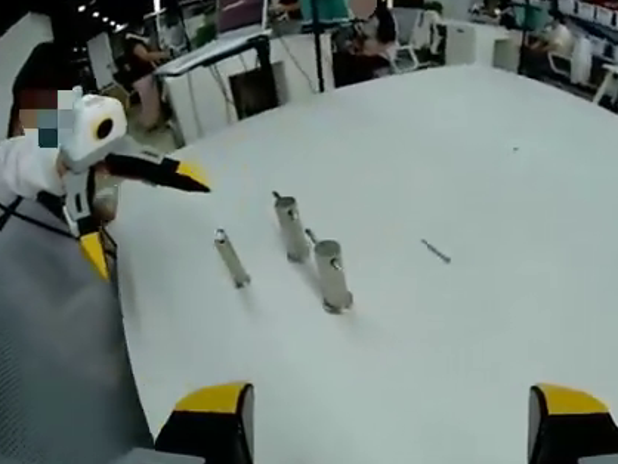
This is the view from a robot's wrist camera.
- How far are pixel (608, 62) and pixel (603, 48) from each other, in centimetres? Round it.
= 24
- I need to know if pixel (226, 194) is closer than 26cm to the camera. Answer yes or no.
= no
- Could you tell me how far apart pixel (314, 138) and pixel (525, 268) really are, in centimetres? Round it.
= 39
- What's the range from the camera to pixel (314, 138), in centimetres? Round it.
= 52
- Which sits closer to the camera, pixel (608, 62) or pixel (525, 268), in this frame?
= pixel (525, 268)
- How far from the camera would you say pixel (603, 48) is, in centimetres? Round it.
= 240
- i need the depth for pixel (467, 302)
Use centimetres. Round it.
= 23
- I'd like the distance from the camera to pixel (331, 263). Use centimetres. Round it.
= 22
